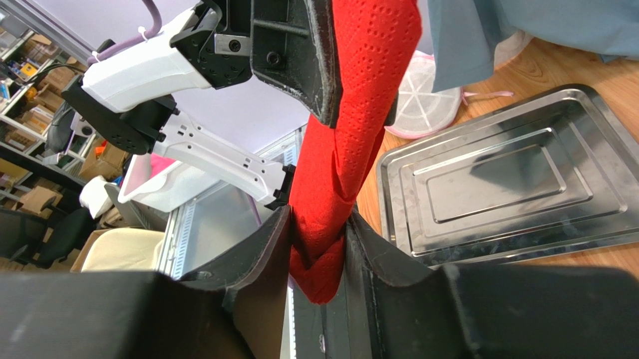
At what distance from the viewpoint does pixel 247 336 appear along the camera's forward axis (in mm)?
62

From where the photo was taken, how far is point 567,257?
0.388 m

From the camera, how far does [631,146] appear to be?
405 millimetres

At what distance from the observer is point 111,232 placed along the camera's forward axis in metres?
1.368

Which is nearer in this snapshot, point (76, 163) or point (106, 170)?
point (106, 170)

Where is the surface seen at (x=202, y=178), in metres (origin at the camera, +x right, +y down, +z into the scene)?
(-0.324, 0.000, 0.926)

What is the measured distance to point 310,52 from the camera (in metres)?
0.117

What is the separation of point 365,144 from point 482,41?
1.483 ft

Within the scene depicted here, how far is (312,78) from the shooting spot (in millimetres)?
114

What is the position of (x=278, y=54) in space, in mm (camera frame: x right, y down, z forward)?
(-17, -59, 152)

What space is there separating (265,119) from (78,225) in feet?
10.391

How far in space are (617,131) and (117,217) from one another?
3.517m

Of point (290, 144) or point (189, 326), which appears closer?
point (189, 326)

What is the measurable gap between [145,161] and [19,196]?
4.087 meters

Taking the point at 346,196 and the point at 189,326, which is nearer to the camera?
the point at 189,326

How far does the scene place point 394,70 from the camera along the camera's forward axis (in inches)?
3.41

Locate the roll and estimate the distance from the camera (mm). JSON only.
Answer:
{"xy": [352, 112], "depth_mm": 95}

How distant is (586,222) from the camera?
1.295ft
